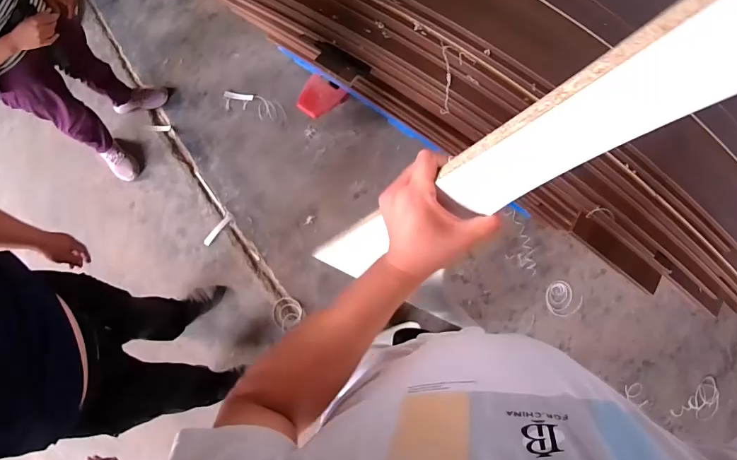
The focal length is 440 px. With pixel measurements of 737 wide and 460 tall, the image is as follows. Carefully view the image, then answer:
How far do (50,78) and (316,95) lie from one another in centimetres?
95.6

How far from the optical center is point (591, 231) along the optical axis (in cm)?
87.4

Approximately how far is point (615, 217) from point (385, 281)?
26.38 inches

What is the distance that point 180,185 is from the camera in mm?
1587

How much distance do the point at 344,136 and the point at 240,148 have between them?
41.0cm

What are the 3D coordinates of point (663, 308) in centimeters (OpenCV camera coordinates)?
(128.5, 36.8, 155.7)

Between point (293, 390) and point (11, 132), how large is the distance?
84.55 inches

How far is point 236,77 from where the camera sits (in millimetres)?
1706

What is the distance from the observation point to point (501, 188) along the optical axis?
36.3 cm

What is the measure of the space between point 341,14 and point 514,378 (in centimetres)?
81.4

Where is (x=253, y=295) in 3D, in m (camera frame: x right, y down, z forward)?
(-0.415, 0.239, 1.525)

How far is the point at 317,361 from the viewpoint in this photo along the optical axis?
43.4cm

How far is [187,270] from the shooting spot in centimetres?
155.0

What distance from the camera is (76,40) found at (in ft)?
3.370

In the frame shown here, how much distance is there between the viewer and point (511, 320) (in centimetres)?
152.9

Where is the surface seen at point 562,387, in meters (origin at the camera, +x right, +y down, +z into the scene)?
(0.154, 0.127, 0.305)

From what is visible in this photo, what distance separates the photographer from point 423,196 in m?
0.419
